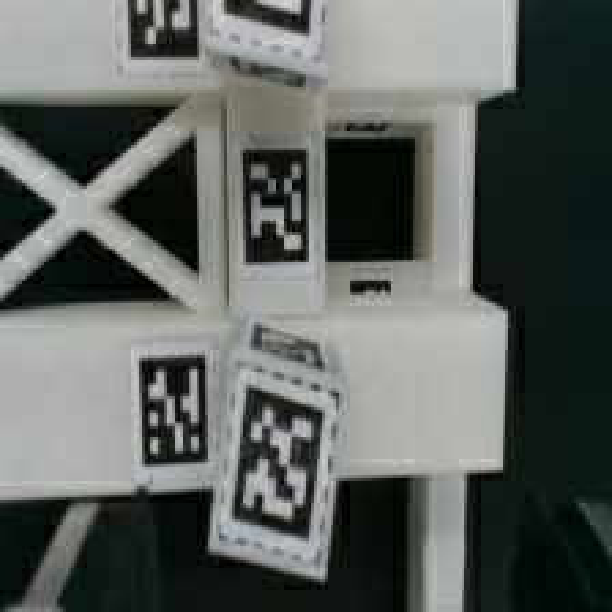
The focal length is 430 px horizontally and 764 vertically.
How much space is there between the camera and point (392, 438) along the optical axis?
0.14 m

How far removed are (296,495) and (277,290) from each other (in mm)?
41

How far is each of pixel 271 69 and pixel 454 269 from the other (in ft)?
0.44

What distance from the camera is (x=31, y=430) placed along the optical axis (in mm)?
132

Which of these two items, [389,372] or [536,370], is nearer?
[389,372]

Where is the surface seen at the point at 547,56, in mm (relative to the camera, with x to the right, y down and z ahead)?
(124, -72, 227)

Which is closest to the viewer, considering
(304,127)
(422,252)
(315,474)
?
(315,474)

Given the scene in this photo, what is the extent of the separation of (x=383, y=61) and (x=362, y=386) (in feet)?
0.19

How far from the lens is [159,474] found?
0.14 metres

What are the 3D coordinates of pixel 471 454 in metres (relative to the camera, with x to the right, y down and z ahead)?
(0.054, 0.029, 0.144)

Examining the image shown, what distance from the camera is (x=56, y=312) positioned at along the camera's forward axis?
5.70 inches

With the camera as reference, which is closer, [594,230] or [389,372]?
[389,372]

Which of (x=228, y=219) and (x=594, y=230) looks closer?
(x=228, y=219)

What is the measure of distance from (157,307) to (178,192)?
76 mm

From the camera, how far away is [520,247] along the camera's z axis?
0.765 ft

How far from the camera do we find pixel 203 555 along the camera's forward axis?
0.24 m

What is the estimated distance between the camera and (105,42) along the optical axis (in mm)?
126

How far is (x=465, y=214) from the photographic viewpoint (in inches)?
8.25

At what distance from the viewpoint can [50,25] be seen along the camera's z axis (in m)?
0.12

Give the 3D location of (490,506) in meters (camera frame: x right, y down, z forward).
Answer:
(0.102, 0.066, 0.246)

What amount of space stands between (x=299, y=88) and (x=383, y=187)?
112 mm

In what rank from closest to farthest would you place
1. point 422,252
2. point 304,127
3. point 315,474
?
point 315,474 < point 304,127 < point 422,252

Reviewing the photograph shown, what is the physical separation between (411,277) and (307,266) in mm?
91
